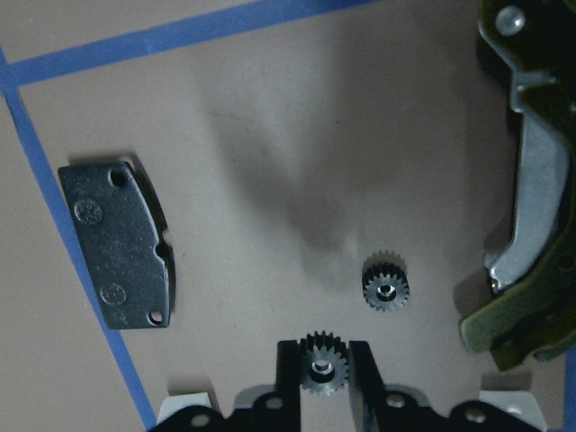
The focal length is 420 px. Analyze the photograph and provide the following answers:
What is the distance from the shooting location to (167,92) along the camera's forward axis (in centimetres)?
18.3

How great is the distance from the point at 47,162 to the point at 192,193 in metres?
0.069

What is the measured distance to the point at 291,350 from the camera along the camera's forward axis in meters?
0.151

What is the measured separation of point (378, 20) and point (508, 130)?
7.2cm

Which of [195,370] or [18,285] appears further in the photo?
[195,370]

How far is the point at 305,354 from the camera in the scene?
0.156 meters

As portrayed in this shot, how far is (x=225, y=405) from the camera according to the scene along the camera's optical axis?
0.260 metres

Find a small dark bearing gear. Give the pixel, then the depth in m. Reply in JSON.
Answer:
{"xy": [323, 367], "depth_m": 0.159}

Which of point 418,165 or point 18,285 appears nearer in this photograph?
point 418,165

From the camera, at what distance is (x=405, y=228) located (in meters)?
0.202

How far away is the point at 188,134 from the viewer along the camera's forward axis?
191 mm

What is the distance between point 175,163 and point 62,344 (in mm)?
129

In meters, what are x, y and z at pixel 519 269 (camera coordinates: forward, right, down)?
(0.183, 0.098, 0.023)

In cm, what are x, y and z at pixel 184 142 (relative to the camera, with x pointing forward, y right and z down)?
(19.3, -5.1, -3.5)

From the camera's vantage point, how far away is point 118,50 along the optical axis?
0.576ft

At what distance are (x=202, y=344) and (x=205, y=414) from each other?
0.135 metres

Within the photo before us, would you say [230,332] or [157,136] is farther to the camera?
[230,332]

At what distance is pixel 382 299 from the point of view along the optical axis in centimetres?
20.3
